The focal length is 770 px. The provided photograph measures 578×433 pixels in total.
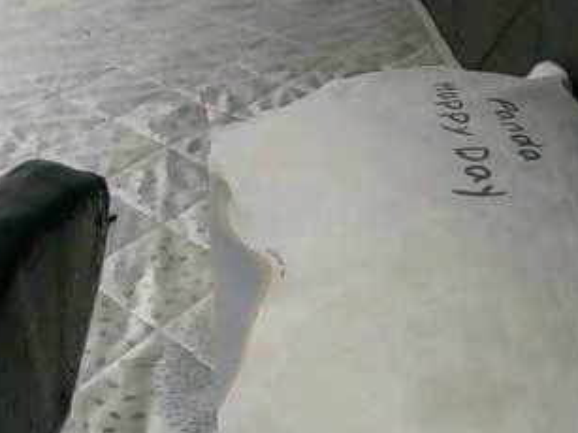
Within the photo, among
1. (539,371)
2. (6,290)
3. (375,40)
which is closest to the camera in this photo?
(6,290)

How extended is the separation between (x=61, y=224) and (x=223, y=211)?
0.47 m

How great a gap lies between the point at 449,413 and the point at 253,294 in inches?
6.15

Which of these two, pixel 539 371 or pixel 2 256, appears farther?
pixel 539 371

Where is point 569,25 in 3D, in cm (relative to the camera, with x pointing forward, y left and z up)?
(63.0, -23.8, 16.2)

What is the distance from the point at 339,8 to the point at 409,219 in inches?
26.44

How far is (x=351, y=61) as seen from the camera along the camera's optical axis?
0.93 m

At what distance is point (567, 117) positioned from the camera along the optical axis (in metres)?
0.55

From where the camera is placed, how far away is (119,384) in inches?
22.06

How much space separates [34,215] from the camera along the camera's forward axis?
81 mm

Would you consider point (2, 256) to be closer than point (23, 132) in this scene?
Yes

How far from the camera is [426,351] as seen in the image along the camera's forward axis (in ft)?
1.24

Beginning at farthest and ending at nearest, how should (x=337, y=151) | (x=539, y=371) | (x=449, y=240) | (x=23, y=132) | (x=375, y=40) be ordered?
(x=375, y=40), (x=23, y=132), (x=337, y=151), (x=449, y=240), (x=539, y=371)

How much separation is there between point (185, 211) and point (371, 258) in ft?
1.02

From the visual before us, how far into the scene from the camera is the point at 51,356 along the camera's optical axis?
0.09 meters

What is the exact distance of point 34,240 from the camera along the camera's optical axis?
3.13 inches

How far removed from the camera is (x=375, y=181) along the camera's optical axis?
478 millimetres

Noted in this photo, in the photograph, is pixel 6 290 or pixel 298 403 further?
pixel 298 403

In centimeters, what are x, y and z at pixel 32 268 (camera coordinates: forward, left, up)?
(7.9, 2.6, -0.5)

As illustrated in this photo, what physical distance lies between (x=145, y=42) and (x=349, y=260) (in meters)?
0.63

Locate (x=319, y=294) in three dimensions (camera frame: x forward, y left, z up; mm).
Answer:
(435, -17, -43)

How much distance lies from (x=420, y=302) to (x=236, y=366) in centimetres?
11.6

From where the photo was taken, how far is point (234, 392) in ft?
1.43
